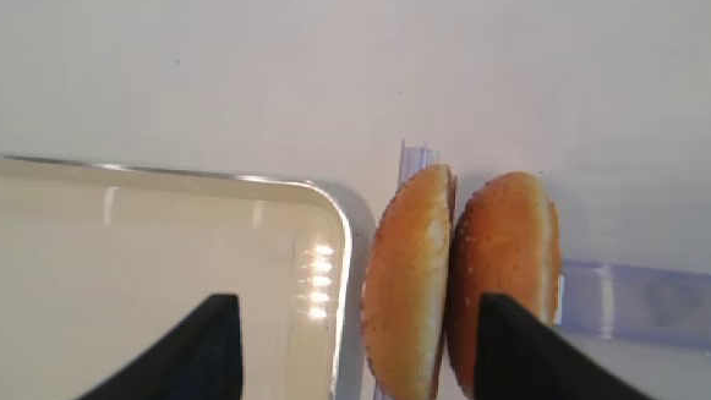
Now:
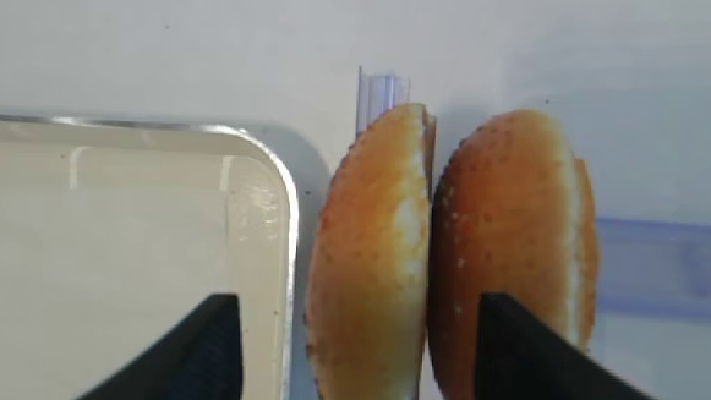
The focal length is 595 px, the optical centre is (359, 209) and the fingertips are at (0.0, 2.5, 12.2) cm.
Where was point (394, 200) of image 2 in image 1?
[427, 220]
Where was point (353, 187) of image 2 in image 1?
[399, 214]
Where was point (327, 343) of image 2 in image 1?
[378, 315]
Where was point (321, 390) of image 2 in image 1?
[370, 356]
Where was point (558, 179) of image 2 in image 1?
[536, 213]
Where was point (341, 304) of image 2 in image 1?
[390, 286]
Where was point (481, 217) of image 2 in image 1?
[485, 238]
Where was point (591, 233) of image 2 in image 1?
[557, 248]
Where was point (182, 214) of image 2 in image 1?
[259, 246]
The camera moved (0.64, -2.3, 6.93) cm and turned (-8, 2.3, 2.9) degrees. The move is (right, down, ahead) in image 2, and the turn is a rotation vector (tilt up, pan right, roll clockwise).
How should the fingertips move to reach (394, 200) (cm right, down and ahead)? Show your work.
In image 1: (427, 220)
Lens distortion: small
Corrected for the turn = (427, 220) rotated by (8, -2.3, -2.9) degrees = (402, 134)
Shift in y = 134 - 200 = -66 px
Pixels from centre = 134 - 209 = -75 px
Depth = (focal length × move down - pixels from centre × move ahead) / shift = (595 × (-2.3) - (-75) × 6.93) / (-66) = (-1368.5 - (-519.75)) / (-66) = -848.75 / (-66) = 12.9 cm
Right of the camera = (x - centre x) × depth / focal length = (394 - 359) × 12.9 / 595 = 0.8 cm
Down from the camera = (y - centre y) × depth / focal length = (200 - 209) × 12.9 / 595 = -0.2 cm
Offset = (right, down, depth) - fingertips = (0.8, -0.2, 12.9) - (0.0, 2.5, 12.2) = (0.8, -2.7, 0.7) cm
Between the fingers? no
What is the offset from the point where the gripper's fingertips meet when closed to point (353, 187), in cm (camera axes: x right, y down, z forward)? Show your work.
In image 1: (399, 214)
Lens distortion: small
Corrected for the turn = (399, 214) rotated by (8, -2.3, -2.9) degrees = (373, 129)
Shift in y = 129 - 187 = -58 px
Pixels from centre = 129 - 209 = -80 px
Depth = (focal length × move down - pixels from centre × move ahead) / shift = (595 × (-2.3) - (-80) × 6.93) / (-58) = (-1368.5 - (-554.4)) / (-58) = -814.1 / (-58) = 14.0 cm
Right of the camera = (x - centre x) × depth / focal length = (353 - 359) × 14.0 / 595 = -0.1 cm
Down from the camera = (y - centre y) × depth / focal length = (187 - 209) × 14.0 / 595 = -0.5 cm
Offset = (right, down, depth) - fingertips = (-0.1, -0.5, 14.0) - (0.0, 2.5, 12.2) = (-0.1, -3.0, 1.8) cm
Between the fingers? no
